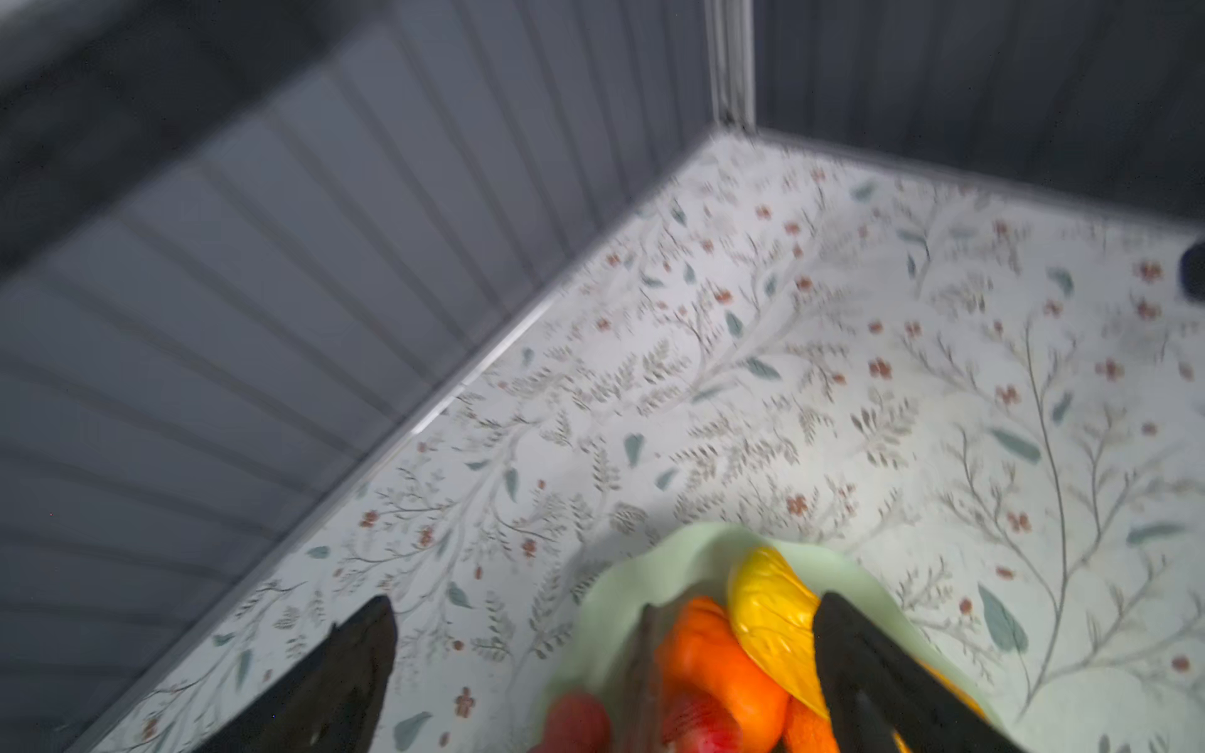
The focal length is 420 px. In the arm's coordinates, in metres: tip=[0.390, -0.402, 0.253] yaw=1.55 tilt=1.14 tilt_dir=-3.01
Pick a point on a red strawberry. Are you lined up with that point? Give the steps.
Red strawberry: pixel (700, 728)
Where the gripper would land if lowered straight down: (697, 675)
Gap right in the picture: about 0.000 m
Gap up in the picture: about -0.020 m
Picture right, in the arm's axes = (cos(yaw), sin(yaw)) = (cos(1.55), sin(1.55)) = (0.021, 1.000)
Picture up, in the arm's axes = (-sin(yaw), cos(yaw)) = (-1.000, 0.021)
Move = gap right * picture right + gap up * picture up = 0.000 * (0.021, 1.000) + (-0.020) * (-1.000, 0.021) = (0.020, 0.000) m
New position = tip + move = (0.390, -0.402) + (0.020, 0.000) = (0.410, -0.402) m
Distance to move = sqrt(0.020^2 + 0.000^2) = 0.02000 m
Lined up (within 0.02 m)? 0.02000 >= 0.02, so no
